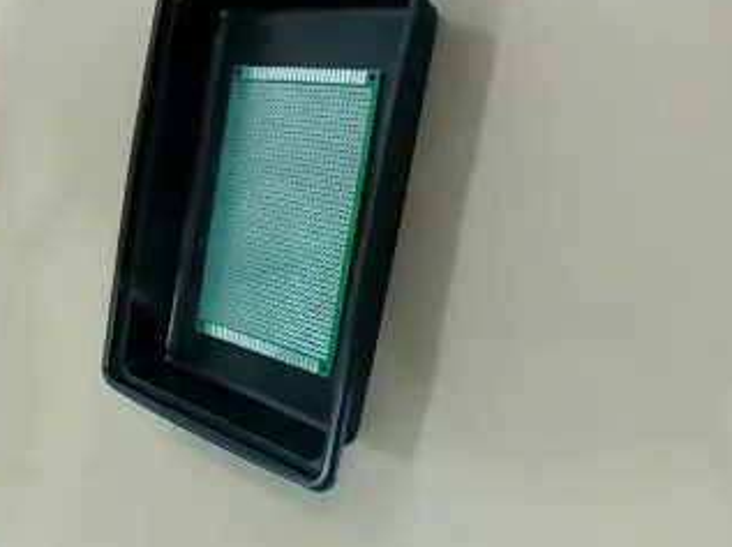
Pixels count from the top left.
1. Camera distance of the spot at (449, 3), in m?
The depth is 0.292m.
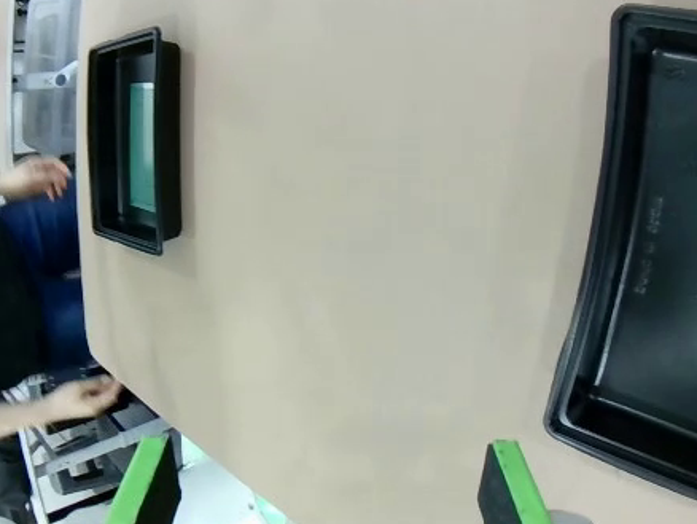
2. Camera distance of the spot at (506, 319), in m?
The depth is 0.289m.
